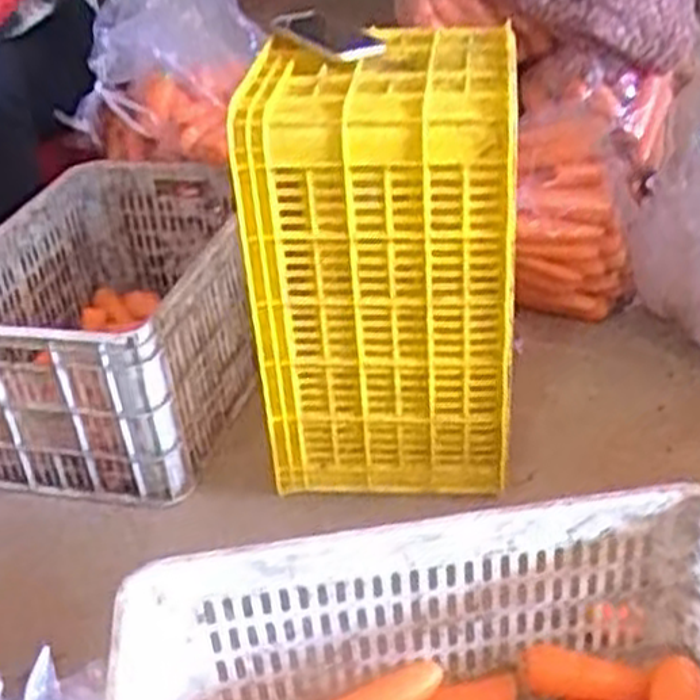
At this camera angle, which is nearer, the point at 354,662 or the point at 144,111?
the point at 354,662

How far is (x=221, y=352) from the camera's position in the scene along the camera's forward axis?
1.467 meters

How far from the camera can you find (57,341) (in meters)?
1.220

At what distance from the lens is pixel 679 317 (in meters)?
1.504

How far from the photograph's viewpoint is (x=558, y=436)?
4.843 ft

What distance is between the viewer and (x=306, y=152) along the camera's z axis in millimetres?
1076

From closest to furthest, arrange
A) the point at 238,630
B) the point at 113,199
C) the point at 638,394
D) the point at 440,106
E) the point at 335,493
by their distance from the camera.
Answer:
the point at 238,630 → the point at 440,106 → the point at 335,493 → the point at 638,394 → the point at 113,199

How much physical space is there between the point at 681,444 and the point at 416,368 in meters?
0.440

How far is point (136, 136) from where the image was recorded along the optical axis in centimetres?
166.1

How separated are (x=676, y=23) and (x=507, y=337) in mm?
890

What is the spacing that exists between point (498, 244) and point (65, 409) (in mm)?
594

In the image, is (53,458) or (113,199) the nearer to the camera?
(53,458)

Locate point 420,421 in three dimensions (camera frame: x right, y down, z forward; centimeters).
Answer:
(8.7, 8.9, 124.3)

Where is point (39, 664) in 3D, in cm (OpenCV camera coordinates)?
(-21.1, 21.4, 68.3)

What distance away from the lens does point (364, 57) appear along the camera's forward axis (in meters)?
1.160

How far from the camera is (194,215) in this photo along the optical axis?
167.0 cm

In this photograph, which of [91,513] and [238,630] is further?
[91,513]

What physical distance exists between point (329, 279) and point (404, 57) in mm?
276

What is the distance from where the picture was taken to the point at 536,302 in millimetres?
1560

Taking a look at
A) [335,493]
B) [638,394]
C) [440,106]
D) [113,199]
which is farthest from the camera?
[113,199]

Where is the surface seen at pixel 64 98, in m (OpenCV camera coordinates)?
(-0.463, -0.408, 1.677)

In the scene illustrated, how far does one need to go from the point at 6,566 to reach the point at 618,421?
0.862 meters

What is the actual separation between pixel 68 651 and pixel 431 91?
0.730 metres
